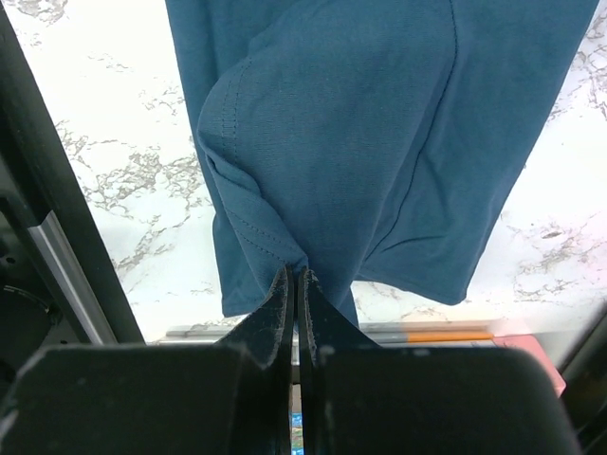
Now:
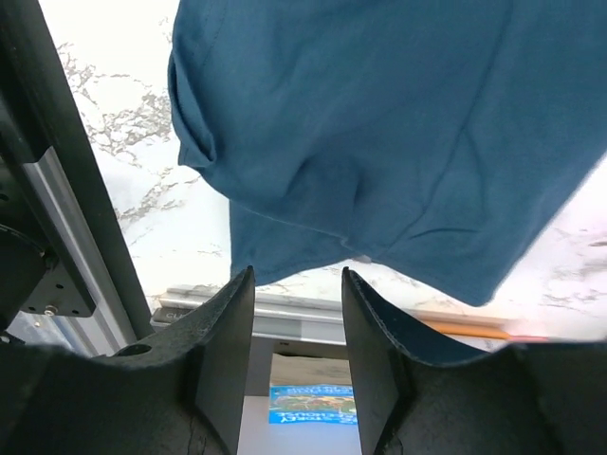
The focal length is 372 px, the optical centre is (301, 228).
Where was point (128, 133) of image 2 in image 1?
[119, 189]
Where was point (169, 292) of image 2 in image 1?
[168, 335]
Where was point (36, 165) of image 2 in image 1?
[39, 228]
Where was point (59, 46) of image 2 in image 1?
[57, 124]
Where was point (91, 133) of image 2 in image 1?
[87, 193]
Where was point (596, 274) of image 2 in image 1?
[556, 264]
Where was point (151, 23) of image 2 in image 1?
[132, 96]
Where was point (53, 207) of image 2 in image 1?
[55, 264]
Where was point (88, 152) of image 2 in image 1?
[85, 210]
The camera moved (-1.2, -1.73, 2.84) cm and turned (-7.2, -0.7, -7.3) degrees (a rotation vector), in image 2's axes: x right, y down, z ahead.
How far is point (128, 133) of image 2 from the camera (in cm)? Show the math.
Same point in image 1: (119, 189)
Lens distortion: small
Corrected for the turn = (119, 189) rotated by (7.2, 0.7, 7.3) degrees = (130, 118)
Parallax in y = 118 - 133 = -15 px
Pixels from centre = 118 - 228 = -110 px
Depth = (focal length * move down - pixels from centre * move ahead) / parallax = (372 * (-1.73) - (-110) * 2.84) / (-15) = (-643.56 - (-312.4)) / (-15) = -331.16 / (-15) = 22.1 cm
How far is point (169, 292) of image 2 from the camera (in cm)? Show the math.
Same point in image 1: (168, 335)
Lens distortion: small
Corrected for the turn = (168, 335) rotated by (7.2, 0.7, 7.3) degrees = (167, 269)
Parallax in y = 269 - 292 = -23 px
Pixels from centre = 269 - 228 = 41 px
Depth = (focal length * move down - pixels from centre * move ahead) / parallax = (372 * (-1.73) - 41 * 2.84) / (-23) = (-643.56 - 116.44) / (-23) = -760 / (-23) = 33.0 cm
